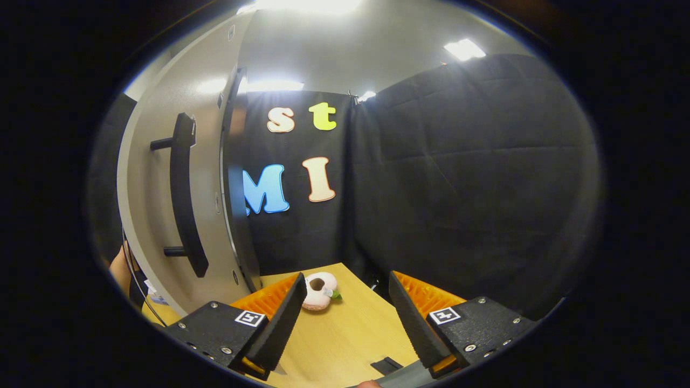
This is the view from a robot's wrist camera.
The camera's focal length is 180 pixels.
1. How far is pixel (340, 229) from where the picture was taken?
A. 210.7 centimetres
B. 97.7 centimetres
B.
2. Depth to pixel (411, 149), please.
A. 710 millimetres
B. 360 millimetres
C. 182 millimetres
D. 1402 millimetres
A.
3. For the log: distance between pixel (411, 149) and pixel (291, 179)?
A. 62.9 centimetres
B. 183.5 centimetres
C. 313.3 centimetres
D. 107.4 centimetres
A.
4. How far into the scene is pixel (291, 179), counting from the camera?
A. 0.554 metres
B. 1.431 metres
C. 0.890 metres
C.
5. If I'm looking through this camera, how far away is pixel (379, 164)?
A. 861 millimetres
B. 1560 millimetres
A.
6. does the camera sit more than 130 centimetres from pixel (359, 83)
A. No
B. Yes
B.
